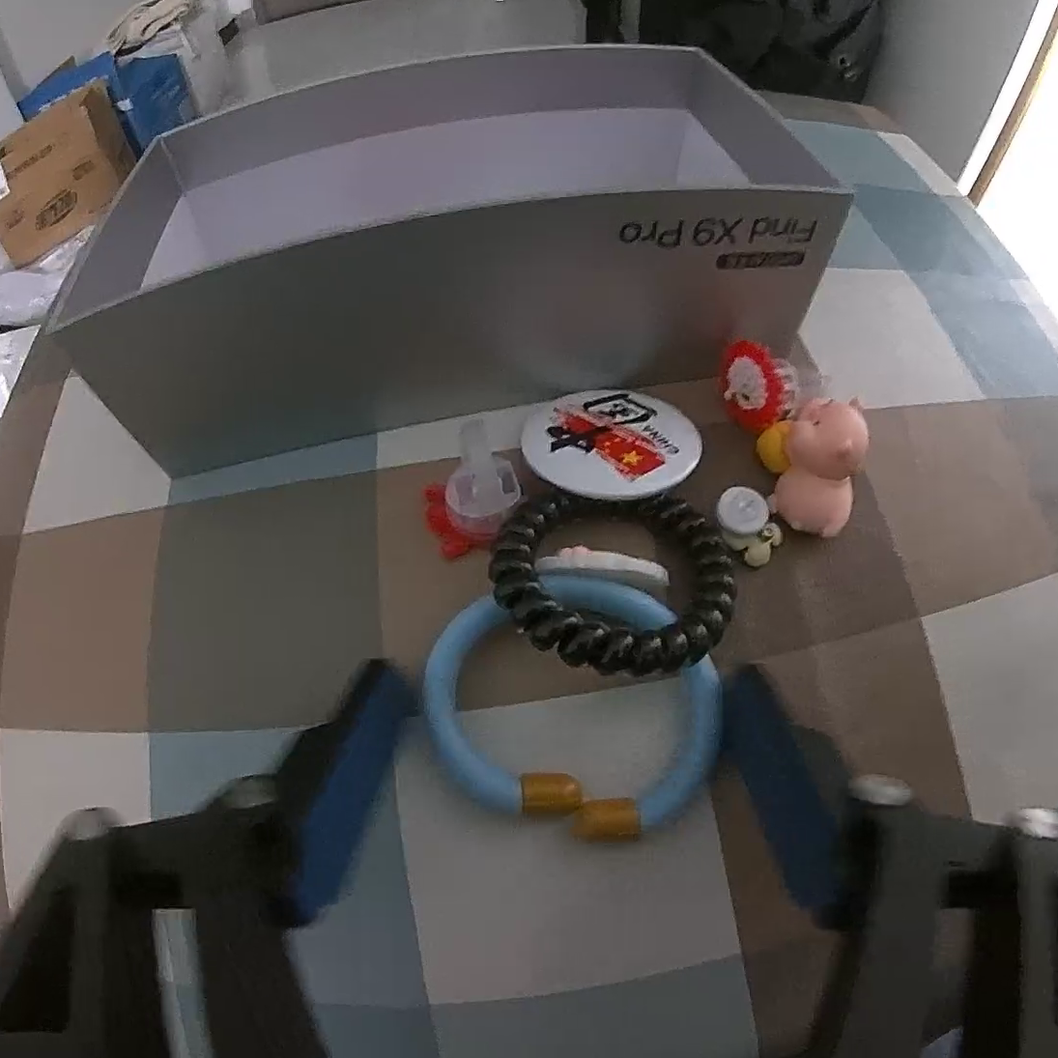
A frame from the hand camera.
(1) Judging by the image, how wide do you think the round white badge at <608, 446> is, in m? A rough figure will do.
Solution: 0.04
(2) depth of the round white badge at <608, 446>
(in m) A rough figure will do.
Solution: 0.13
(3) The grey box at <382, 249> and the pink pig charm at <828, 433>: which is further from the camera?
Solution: pink pig charm
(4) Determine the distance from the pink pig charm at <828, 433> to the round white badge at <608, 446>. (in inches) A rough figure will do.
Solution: 2
